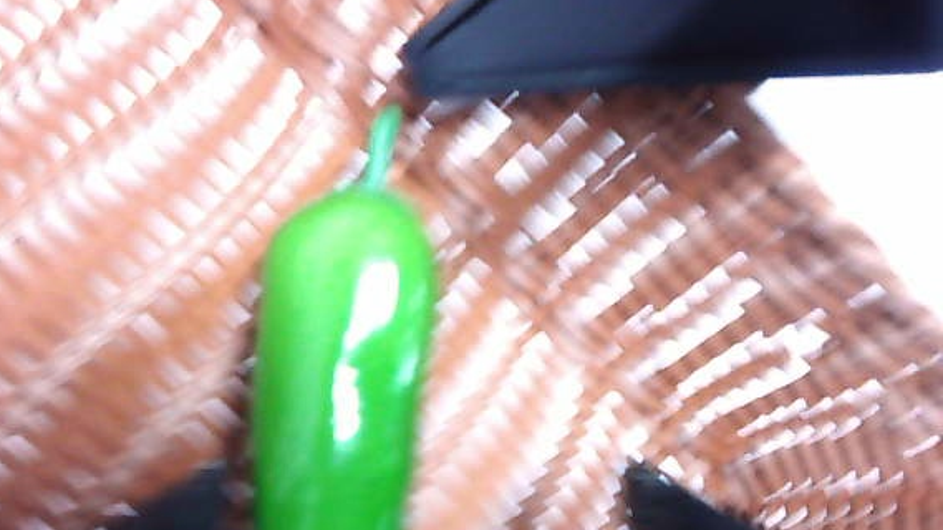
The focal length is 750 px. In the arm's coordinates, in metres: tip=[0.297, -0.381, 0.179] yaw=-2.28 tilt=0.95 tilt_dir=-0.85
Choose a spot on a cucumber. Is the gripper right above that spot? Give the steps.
Cucumber: at (338, 464)
Where the gripper would land: (424, 484)
Error right in the picture ≈ -0.017 m
Error up in the picture ≈ -0.002 m
Picture right, in the arm's axes = (cos(yaw), sin(yaw)) = (cos(-2.28), sin(-2.28)) = (-0.651, -0.759)
Picture up, in the arm's axes = (-sin(yaw), cos(yaw)) = (0.759, -0.651)
Move = error right × picture right + error up × picture up = -0.017 × (-0.651, -0.759) + (-0.002) × (0.759, -0.651) = (0.010, 0.014) m
Target = tip + move = (0.297, -0.381) + (0.010, 0.014) = (0.307, -0.367) m
Distance to move = √(0.010² + 0.014²) = 0.017 m
Lined up (within 0.02 m)? 0.017 < 0.02, so yes
